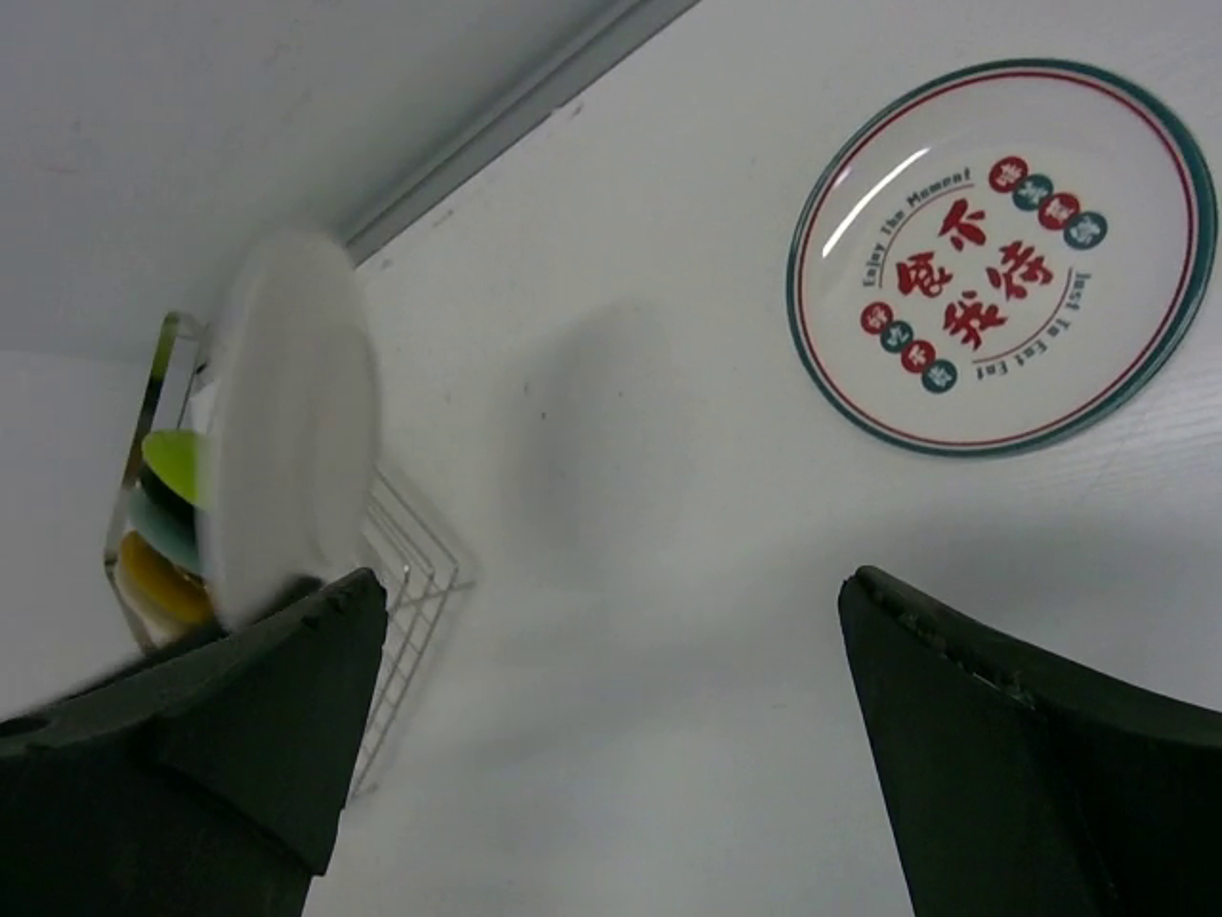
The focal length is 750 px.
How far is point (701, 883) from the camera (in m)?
0.45
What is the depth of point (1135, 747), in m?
0.06
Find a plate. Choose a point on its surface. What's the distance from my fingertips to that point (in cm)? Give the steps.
Where the fingertips would meet: pixel (610, 581), depth ≈ 14.9 cm
Plate: pixel (1003, 247), depth ≈ 33.8 cm
Forward = object depth − fingertip depth = 33.8 − 14.9 = 18.9 cm
Right of the fingertips ≈ 17.6 cm
Down from the fingertips ≈ -12.1 cm
Total distance = √(forward² + right² + down²) = √(18.9² + 17.6² + (-12.1)²) = 28.5 cm
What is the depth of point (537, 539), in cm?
53.7
